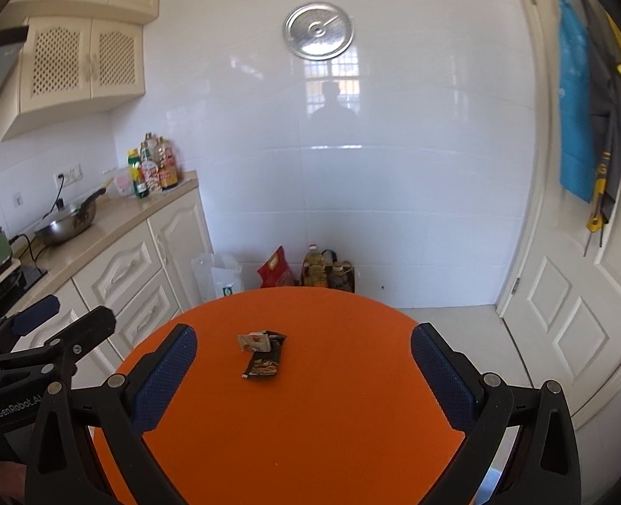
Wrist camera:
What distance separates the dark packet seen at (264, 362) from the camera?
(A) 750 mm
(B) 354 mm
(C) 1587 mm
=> B
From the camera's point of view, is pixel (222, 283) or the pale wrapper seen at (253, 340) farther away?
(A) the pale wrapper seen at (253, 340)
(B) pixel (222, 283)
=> B
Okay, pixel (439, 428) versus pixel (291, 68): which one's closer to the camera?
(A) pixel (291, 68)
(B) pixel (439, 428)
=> B
